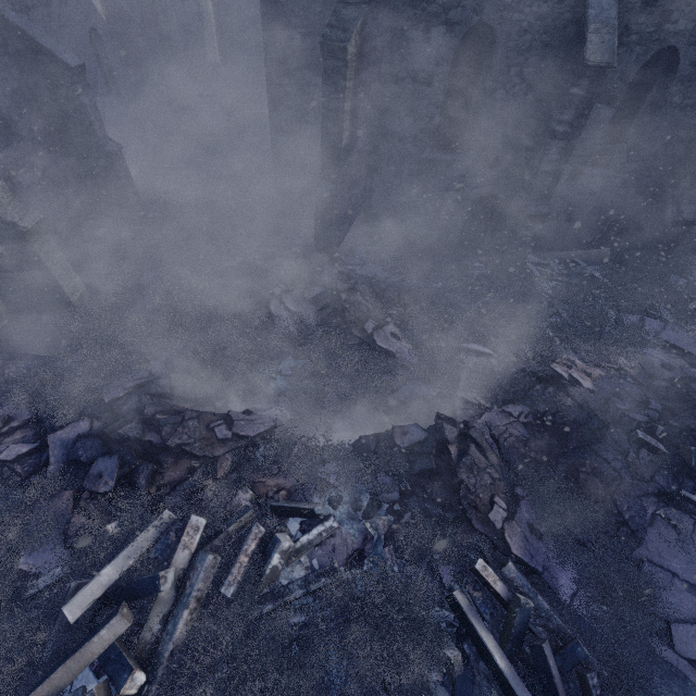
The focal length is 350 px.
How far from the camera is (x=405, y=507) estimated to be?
5410mm

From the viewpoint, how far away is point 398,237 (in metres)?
10.6

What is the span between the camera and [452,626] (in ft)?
14.8

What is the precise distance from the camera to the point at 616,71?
7.92m

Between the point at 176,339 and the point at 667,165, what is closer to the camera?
the point at 176,339

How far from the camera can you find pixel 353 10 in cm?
647

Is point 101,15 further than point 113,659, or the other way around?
point 101,15

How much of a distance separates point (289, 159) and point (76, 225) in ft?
21.7

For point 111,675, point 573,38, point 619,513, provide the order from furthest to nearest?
1. point 573,38
2. point 619,513
3. point 111,675

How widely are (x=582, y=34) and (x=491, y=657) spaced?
1061 centimetres

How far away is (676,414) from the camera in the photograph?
21.7 feet

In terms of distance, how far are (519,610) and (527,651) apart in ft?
1.95

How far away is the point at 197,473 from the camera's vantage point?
17.7ft

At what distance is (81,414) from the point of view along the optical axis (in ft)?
20.2

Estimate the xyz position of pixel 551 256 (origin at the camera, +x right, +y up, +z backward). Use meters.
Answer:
(6.50, 2.93, -11.09)

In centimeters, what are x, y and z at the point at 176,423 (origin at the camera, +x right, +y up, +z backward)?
(-279, -123, -566)

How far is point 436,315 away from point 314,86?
732cm

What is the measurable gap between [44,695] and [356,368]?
5951 mm

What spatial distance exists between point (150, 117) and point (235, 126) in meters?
3.44

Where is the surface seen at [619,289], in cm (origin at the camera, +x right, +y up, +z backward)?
(818, 175, -1049)

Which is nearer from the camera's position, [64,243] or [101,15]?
[64,243]

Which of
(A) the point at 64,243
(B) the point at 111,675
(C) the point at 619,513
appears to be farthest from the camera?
(A) the point at 64,243

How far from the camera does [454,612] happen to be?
4648mm
